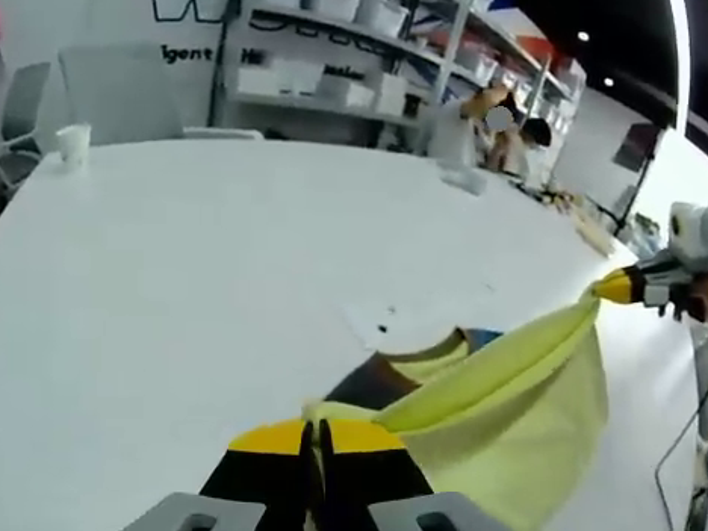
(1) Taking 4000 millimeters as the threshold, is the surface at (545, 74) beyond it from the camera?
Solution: No
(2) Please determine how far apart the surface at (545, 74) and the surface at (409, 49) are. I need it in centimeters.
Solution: 203 centimeters
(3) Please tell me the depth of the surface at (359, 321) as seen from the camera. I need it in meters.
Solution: 0.32 meters
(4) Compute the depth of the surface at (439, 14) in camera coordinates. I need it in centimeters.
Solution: 226 centimeters
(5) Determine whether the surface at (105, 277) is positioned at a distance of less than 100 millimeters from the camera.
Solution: No
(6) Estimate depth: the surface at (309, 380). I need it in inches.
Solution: 10 inches
